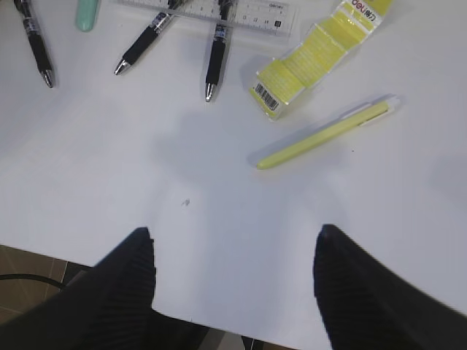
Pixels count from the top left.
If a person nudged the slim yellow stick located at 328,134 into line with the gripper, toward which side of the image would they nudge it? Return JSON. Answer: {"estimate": "left"}
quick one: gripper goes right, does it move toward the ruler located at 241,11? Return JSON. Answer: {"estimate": true}
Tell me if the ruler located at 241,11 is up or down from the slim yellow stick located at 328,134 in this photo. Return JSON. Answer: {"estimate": "up"}
